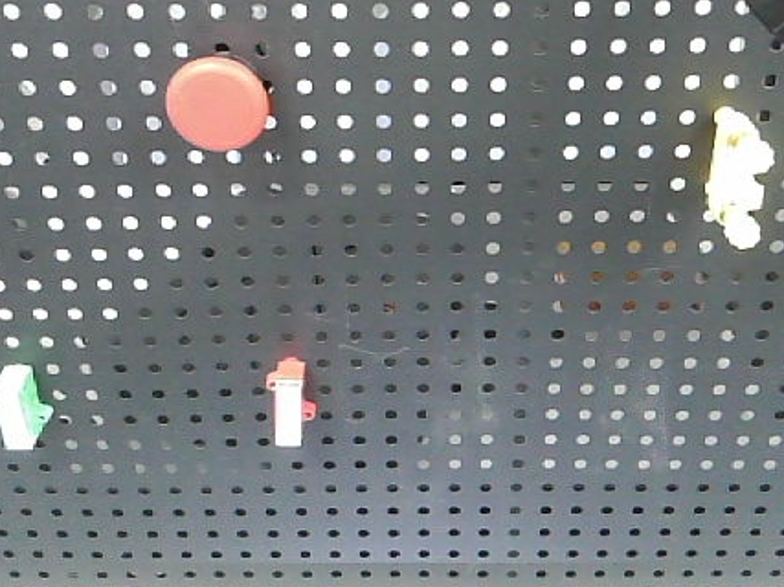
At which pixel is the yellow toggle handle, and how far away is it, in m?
(744, 153), 0.344 m
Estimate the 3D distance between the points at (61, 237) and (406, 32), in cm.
17.9
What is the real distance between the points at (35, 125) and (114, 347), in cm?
11.4
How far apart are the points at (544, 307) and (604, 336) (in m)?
0.033
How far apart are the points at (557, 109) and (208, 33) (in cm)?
14.4
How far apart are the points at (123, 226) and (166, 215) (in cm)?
2.0
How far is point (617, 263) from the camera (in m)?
0.406
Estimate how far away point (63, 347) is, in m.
0.426
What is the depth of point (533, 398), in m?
0.440
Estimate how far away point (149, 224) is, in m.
0.394
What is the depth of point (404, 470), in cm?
46.0
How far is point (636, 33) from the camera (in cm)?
35.9
